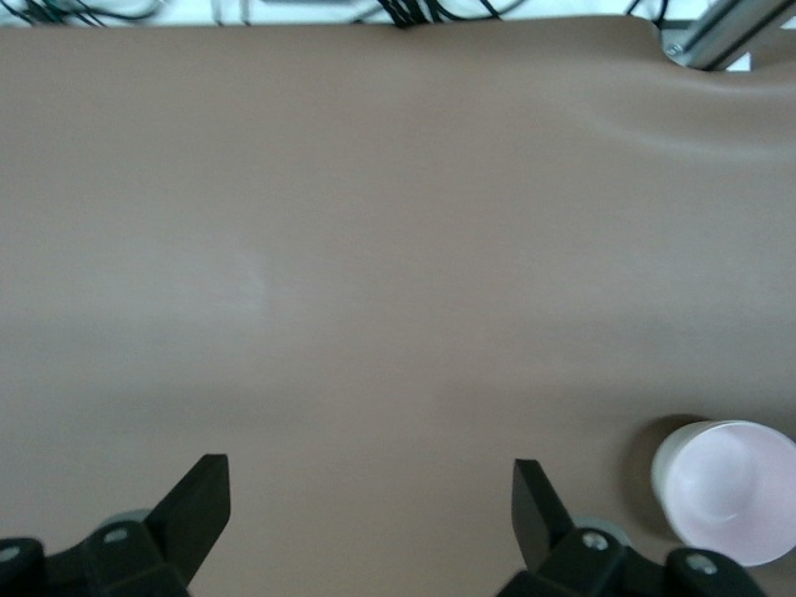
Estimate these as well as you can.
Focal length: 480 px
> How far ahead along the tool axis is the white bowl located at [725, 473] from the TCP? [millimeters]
255
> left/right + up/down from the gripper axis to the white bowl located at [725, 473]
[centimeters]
30.0 right / 11.2 down
